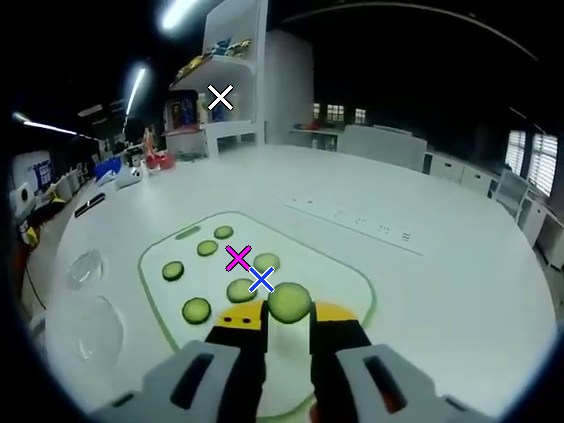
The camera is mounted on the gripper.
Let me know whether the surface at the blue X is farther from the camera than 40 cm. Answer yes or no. No
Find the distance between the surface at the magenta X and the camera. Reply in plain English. Maybe 22.3 cm.
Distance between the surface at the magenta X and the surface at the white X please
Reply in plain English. About 119.7 cm, straight-line.
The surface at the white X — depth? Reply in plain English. Somewhere near 99.9 cm.
